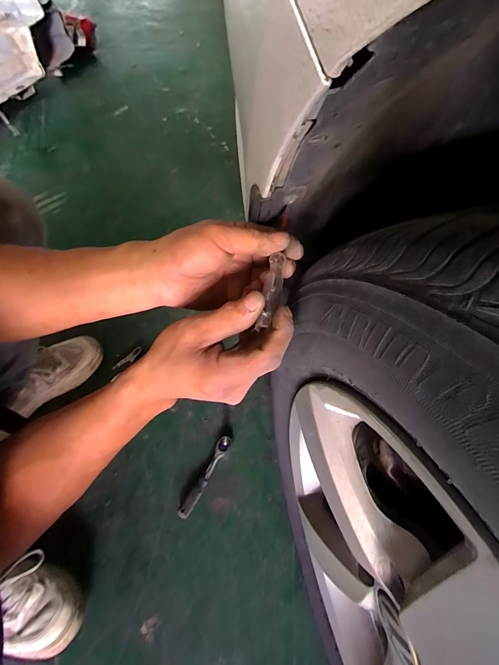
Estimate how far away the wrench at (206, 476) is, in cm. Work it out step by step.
Edge pixels: (228, 435), (180, 518)
True size across the line of sight ≈ 16.8 cm
Size in the image = √((228 − 180)² + (518 − 435)²) = 96 px
Focal length ≈ 330 px
Depth = focal length × true size ÷ size in the image = 330 × 16.8 ÷ 96 = 57.8 cm
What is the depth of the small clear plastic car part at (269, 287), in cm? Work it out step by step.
Edge pixels: (280, 252), (264, 329)
True size across the line of sight ≈ 6.5 cm
Size in the image = √((280 − 264)² + (329 − 252)²) = 79 px
Depth = focal length × true size ÷ size in the image = 330 × 6.5 ÷ 79 = 27.2 cm
